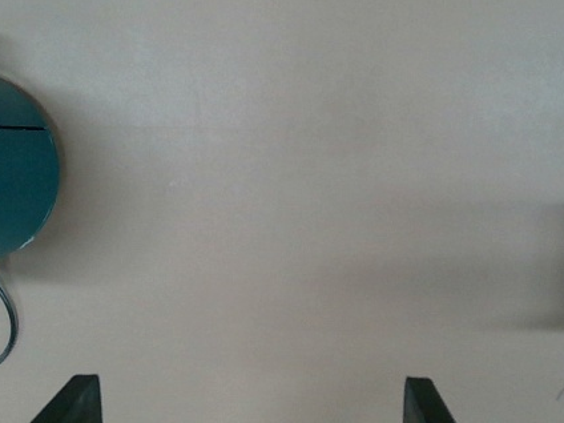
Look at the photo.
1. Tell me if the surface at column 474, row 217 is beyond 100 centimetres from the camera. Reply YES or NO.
NO
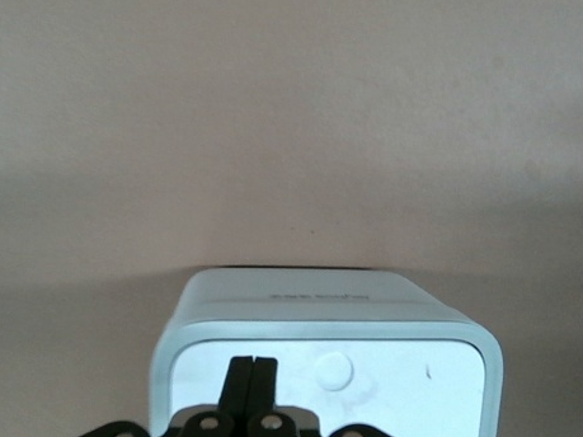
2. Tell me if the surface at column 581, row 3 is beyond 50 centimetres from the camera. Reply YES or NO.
NO
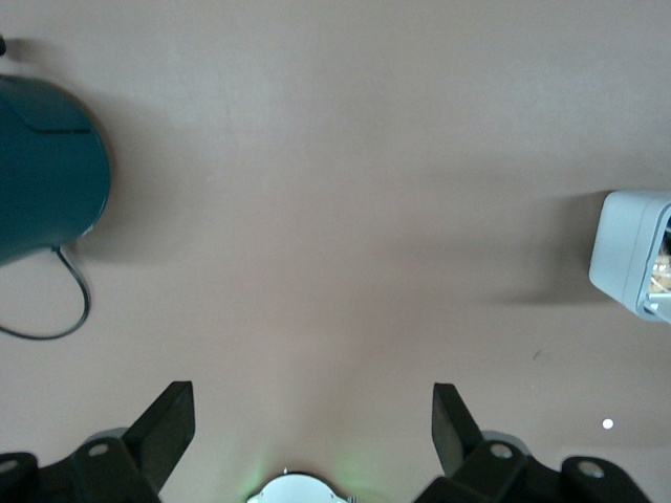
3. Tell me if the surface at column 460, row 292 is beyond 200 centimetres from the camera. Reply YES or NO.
NO
